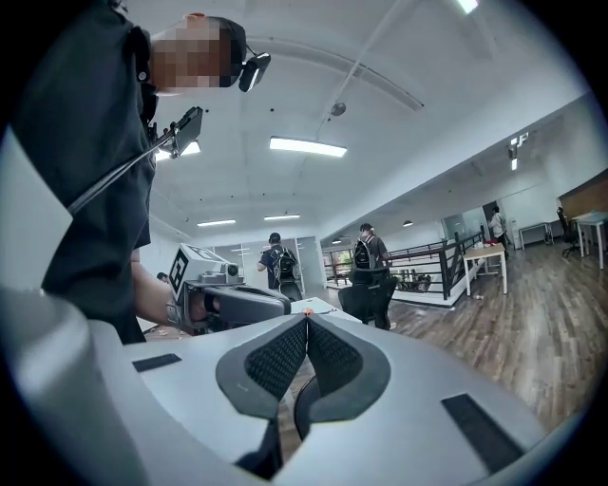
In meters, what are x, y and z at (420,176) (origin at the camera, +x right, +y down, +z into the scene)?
(1.887, -1.135, 1.850)

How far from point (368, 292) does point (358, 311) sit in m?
0.225

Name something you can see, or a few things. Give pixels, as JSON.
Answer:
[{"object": "black railing", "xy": [446, 271]}]

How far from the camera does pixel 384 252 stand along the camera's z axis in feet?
6.058

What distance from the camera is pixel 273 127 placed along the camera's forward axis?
2.147 m

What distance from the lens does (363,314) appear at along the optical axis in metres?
1.144

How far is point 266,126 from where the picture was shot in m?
2.099

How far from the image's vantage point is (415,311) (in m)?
1.950

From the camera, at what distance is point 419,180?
1881mm

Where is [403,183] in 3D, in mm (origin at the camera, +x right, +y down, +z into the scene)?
(1788, -1124, 2209)

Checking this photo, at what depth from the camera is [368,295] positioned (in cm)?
106.2

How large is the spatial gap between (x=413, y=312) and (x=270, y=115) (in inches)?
161.91

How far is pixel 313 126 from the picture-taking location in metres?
2.217
